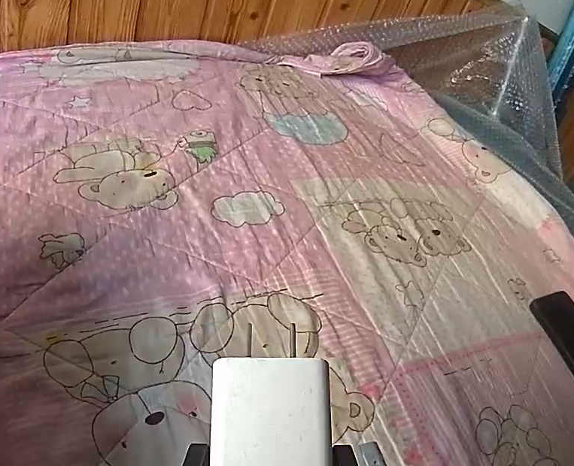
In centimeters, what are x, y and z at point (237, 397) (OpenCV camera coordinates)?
(-1.2, 4.0, 10.7)

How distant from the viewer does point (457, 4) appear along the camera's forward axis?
0.740 metres

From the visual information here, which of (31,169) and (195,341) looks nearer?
(195,341)

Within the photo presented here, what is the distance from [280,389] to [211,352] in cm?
19.5

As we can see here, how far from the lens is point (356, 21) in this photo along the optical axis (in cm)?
70.5

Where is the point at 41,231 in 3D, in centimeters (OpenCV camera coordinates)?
(-19.0, -0.9, 32.6)

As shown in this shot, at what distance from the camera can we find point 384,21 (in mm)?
714

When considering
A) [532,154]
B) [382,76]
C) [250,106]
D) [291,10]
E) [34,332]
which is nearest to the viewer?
[34,332]

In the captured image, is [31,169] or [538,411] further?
[31,169]

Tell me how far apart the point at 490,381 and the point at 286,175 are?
275 millimetres

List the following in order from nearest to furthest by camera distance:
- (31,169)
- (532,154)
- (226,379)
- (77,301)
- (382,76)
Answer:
1. (226,379)
2. (77,301)
3. (31,169)
4. (382,76)
5. (532,154)

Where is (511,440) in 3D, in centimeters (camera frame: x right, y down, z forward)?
(18.5, 15.7, 31.2)

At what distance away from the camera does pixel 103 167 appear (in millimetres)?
400

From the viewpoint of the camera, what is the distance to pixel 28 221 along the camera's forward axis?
12.96 inches

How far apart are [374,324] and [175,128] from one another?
28.9 centimetres

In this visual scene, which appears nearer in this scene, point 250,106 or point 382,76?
point 250,106

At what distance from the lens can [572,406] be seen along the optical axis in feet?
1.187

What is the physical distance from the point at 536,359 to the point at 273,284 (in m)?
0.265

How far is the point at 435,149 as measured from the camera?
635 millimetres

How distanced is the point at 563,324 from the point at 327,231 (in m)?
0.283

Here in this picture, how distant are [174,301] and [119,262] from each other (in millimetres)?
52

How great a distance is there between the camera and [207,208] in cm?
39.4

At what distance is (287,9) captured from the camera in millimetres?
647
